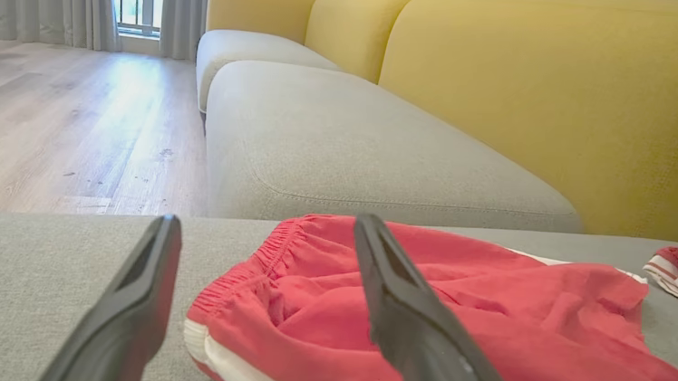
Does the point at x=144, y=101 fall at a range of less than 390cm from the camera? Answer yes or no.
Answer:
yes
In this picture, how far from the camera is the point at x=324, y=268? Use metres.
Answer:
Somewhere near 0.304m.
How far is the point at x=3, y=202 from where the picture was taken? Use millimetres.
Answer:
It's 998mm away.
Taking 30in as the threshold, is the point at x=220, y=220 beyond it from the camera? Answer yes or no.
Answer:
no
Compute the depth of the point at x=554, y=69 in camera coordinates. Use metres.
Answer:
About 0.925m.
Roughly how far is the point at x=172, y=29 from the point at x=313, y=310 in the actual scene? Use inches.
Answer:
approx 139.3in
